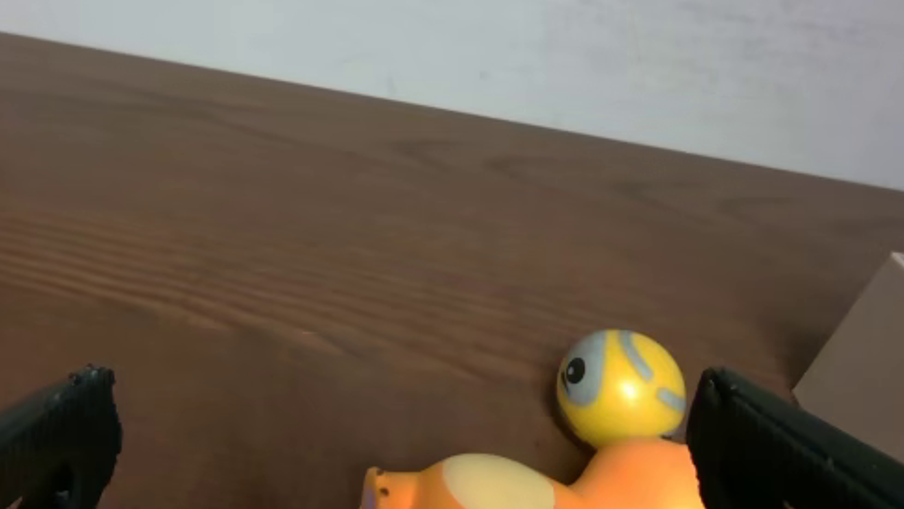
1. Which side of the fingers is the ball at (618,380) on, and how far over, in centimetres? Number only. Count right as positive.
+9.9
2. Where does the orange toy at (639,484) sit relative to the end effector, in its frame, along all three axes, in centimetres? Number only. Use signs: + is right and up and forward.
(+8.8, -11.6, +7.4)
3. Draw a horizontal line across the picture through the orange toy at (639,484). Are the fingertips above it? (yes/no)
Yes
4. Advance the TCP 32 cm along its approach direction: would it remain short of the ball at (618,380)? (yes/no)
No
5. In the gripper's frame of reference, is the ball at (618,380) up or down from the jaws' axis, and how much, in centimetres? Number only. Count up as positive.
-12.0
